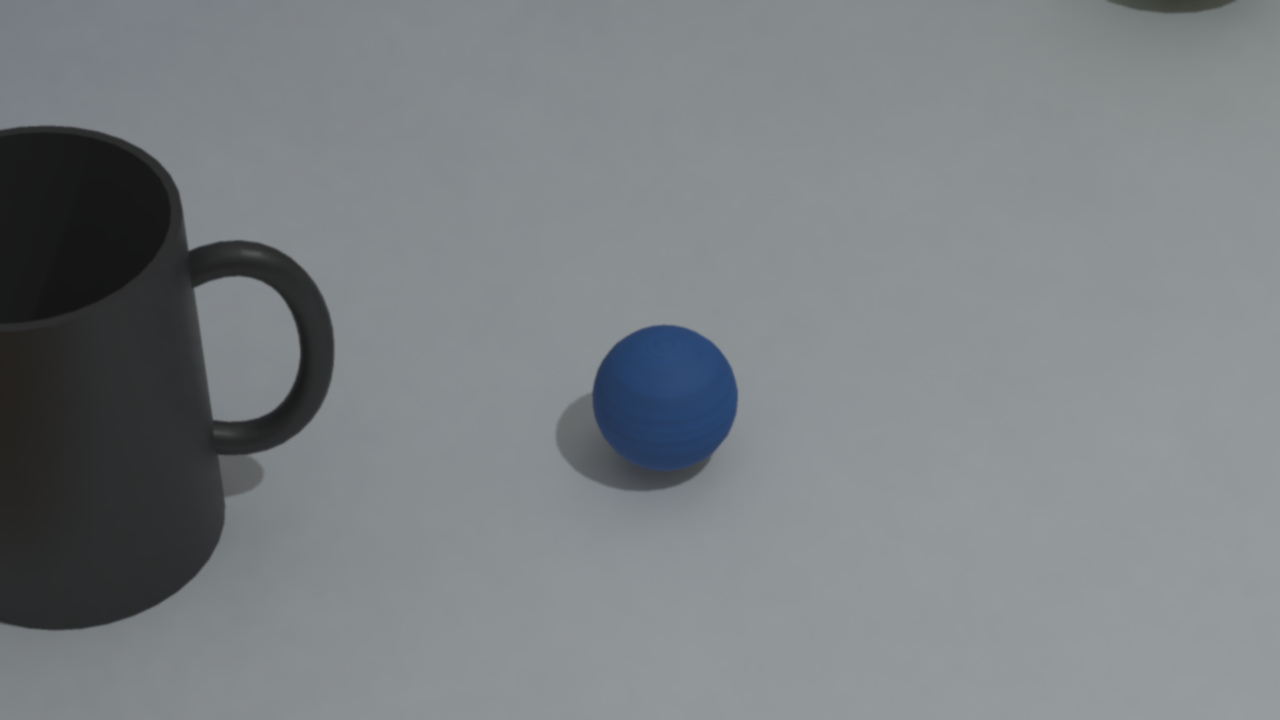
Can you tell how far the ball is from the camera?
Approximately 870 millimetres
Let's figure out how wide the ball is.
Approximately 42 millimetres
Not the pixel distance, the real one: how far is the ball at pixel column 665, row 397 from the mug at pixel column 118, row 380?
Approximately 160 millimetres
